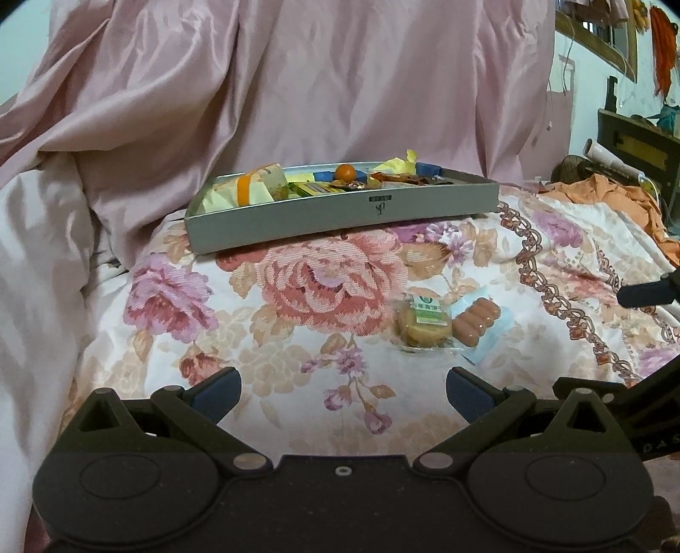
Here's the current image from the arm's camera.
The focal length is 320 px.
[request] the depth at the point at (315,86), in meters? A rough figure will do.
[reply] 0.48m.
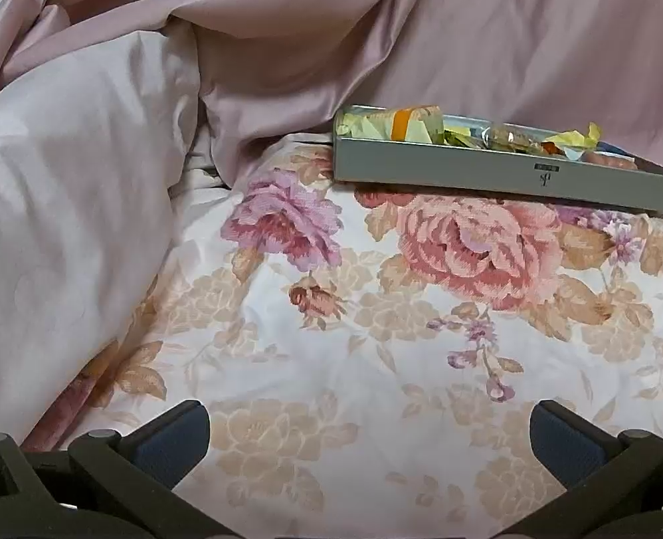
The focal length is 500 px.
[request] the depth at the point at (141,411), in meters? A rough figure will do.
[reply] 0.27m.
